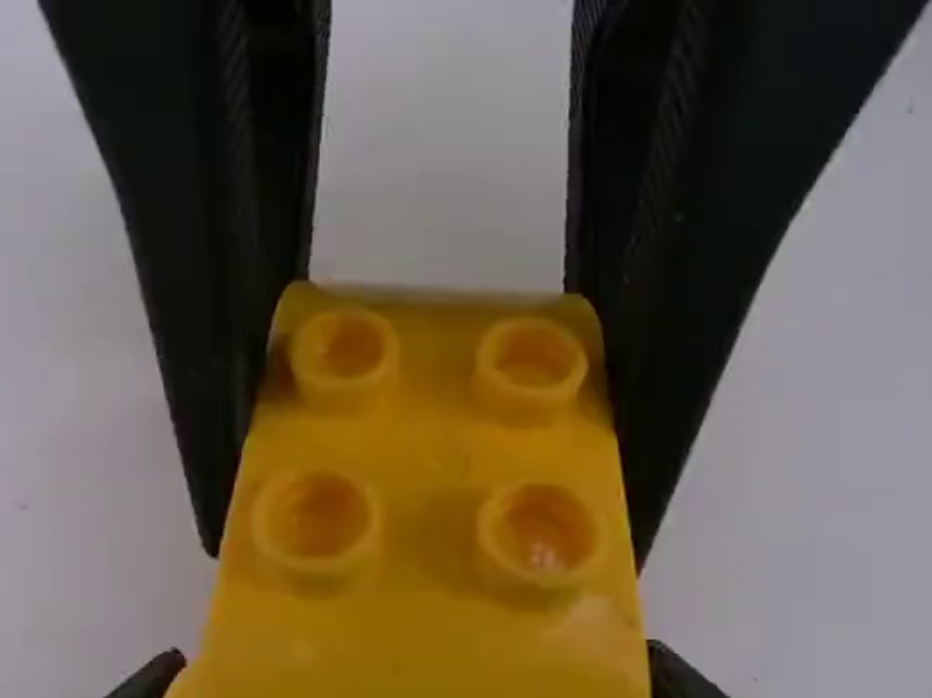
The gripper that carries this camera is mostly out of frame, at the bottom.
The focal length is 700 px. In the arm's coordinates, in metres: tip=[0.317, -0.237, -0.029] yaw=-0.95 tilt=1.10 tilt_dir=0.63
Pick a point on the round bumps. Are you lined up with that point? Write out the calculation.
Round bumps: at (537, 526)
Going straight down, the gripper lands at: (409, 684)
Error right in the image ≈ 0.012 m
Error up in the image ≈ -0.002 m
Image right, in the arm's axes = (cos(yaw), sin(yaw)) = (cos(-0.95), sin(-0.95)) = (0.582, -0.813)
Image up, in the arm's axes = (-sin(yaw), cos(yaw)) = (0.813, 0.582)
Move = error right × image right + error up × image up = 0.012 × (0.582, -0.813) + (-0.002) × (0.813, 0.582) = (0.005, -0.011) m
Goal = tip + move = (0.317, -0.237) + (0.005, -0.011) = (0.322, -0.248) m
Length of the move = √(0.005² + (-0.011)²) = 0.012 m
Lined up (within 0.02 m)? 0.012 < 0.02, so yes
